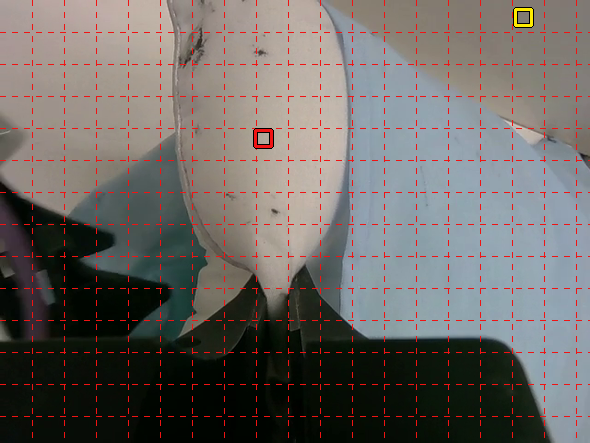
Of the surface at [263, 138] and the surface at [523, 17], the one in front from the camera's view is the surface at [263, 138].
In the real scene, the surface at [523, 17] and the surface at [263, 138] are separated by 17.5 inches, point to point.
